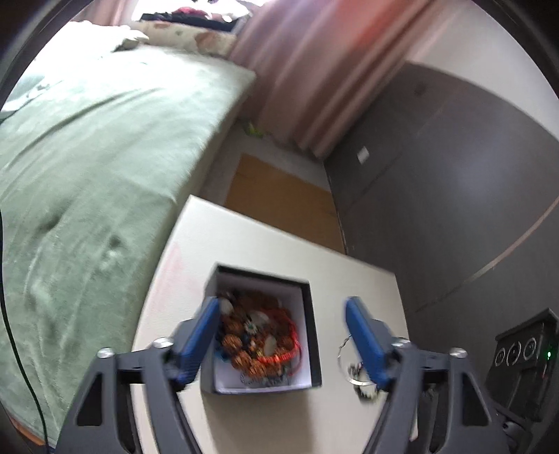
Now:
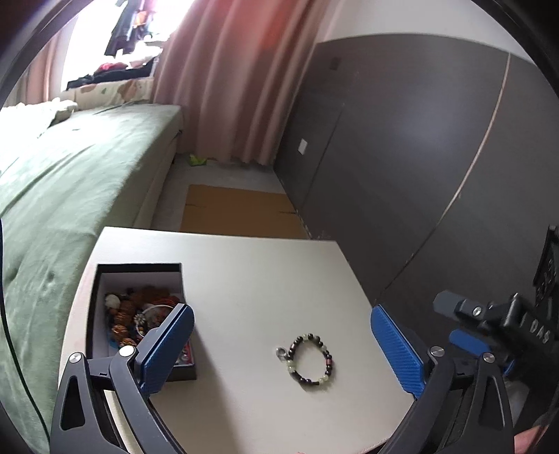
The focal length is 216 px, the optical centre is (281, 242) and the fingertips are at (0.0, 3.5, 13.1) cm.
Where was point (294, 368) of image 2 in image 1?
[358, 384]
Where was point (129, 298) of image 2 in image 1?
[239, 304]
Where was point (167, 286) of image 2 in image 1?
[275, 295]
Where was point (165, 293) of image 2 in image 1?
[275, 303]
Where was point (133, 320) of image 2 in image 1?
[244, 329]
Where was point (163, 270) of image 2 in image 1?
[283, 283]
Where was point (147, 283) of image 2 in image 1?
[257, 289]
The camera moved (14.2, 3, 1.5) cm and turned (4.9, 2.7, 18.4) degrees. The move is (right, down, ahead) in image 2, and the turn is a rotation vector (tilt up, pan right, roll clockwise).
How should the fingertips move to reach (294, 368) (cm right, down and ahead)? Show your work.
In image 1: (358, 384)
Lens distortion: too large to triangulate
Depth by eye ≈ 21.9 cm
Right of the camera ≈ 1.5 cm
Down from the camera ≈ 14.5 cm
Offset = (right, down, depth) - fingertips = (1.5, 14.5, 21.9) - (0.0, 3.5, 13.1) = (1.5, 11.0, 8.8) cm
Between the fingers? no
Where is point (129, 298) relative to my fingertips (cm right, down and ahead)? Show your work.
In image 1: (239, 304)
Lens distortion: too large to triangulate
Depth by eye ≈ 19.2 cm
Right of the camera ≈ -17.1 cm
Down from the camera ≈ 6.3 cm
Offset = (right, down, depth) - fingertips = (-17.1, 6.3, 19.2) - (0.0, 3.5, 13.1) = (-17.1, 2.8, 6.1) cm
Between the fingers? no
